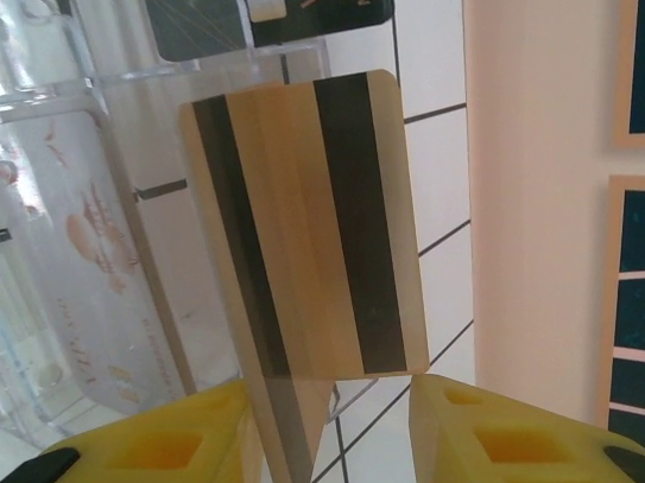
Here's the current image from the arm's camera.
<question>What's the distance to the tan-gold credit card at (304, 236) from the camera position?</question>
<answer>10.8 centimetres.</answer>
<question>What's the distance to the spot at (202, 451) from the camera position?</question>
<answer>6.5 centimetres.</answer>
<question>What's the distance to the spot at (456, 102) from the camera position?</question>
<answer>36.5 centimetres.</answer>
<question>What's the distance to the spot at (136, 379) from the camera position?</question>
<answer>12.3 centimetres.</answer>
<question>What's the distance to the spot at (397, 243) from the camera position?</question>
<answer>11.1 centimetres.</answer>
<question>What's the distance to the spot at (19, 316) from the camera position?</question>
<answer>15.7 centimetres.</answer>
